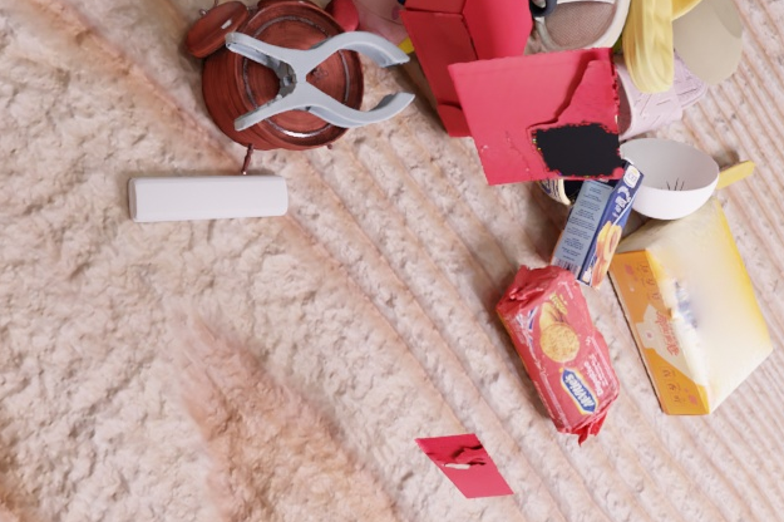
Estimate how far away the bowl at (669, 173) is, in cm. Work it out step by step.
Edges: (622, 158), (712, 158)
Real span ≈ 9.7 cm
Span in the image = 712 − 622 = 90 px
Focal length ≈ 1150 px
Distance = focal length × real span / span in the image = 1150 × 9.7 / 90 = 123.9 cm
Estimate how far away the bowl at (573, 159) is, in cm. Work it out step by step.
Edges: (533, 140), (618, 140)
Real span ≈ 8.5 cm
Span in the image = 618 − 533 = 85 px
Distance = focal length × real span / span in the image = 1150 × 8.5 / 85 = 115.0 cm
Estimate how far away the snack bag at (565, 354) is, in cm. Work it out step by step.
Edges: (520, 266), (601, 428)
Real span ≈ 17.2 cm
Span in the image = √((601 − 520)² + (428 − 266)²) = 181 px
Distance = focal length × real span / span in the image = 1150 × 17.2 / 181 = 109.3 cm
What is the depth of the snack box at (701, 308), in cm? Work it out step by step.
Edges: (652, 221), (723, 402)
Real span ≈ 21.0 cm
Span in the image = √((723 − 652)² + (402 − 221)²) = 194 px
Distance = focal length × real span / span in the image = 1150 × 21.0 / 194 = 124.5 cm
